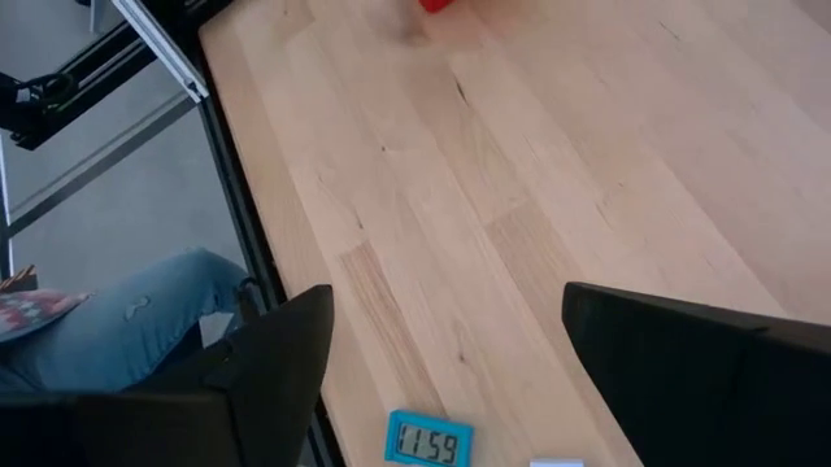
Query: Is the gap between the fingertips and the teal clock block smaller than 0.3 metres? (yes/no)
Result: yes
